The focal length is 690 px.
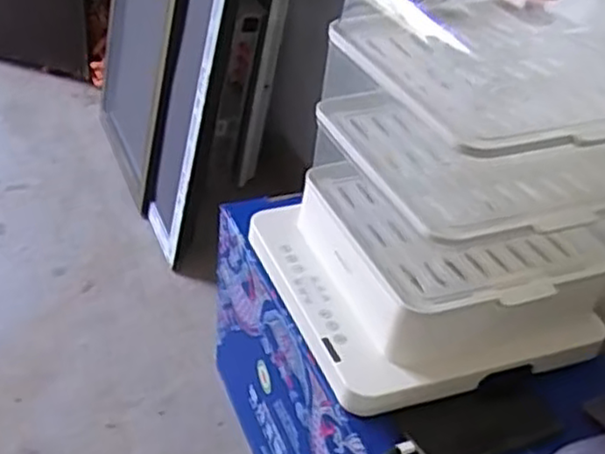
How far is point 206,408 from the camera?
1160 millimetres

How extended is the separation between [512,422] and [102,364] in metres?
0.703

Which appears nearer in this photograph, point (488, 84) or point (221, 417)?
point (488, 84)

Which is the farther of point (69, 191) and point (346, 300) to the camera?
point (69, 191)

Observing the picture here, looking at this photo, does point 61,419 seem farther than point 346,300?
Yes

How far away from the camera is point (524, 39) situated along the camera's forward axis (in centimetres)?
73.0

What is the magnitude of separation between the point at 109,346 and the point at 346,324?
0.613 meters

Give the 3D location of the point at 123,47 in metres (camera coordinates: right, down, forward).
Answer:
(-0.497, -0.499, 1.889)

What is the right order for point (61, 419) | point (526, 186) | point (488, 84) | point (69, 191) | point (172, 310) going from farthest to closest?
point (69, 191) > point (172, 310) > point (61, 419) > point (526, 186) > point (488, 84)

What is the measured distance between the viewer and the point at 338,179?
857mm

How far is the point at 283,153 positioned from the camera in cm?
166.0

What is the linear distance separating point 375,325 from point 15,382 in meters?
0.715

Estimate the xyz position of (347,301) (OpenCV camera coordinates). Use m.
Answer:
(0.048, 0.085, 0.794)

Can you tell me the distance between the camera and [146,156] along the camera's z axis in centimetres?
152.3

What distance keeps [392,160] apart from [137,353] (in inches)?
25.80

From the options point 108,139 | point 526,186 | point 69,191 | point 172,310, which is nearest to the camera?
point 526,186

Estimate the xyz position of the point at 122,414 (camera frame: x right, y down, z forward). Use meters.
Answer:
(-0.300, 0.314, 1.112)

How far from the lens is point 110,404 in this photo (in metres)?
1.123

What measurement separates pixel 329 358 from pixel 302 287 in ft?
0.366

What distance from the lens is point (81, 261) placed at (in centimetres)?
140.0

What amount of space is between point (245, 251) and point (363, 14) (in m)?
0.346

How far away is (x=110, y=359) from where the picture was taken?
3.945ft

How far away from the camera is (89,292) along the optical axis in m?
1.333
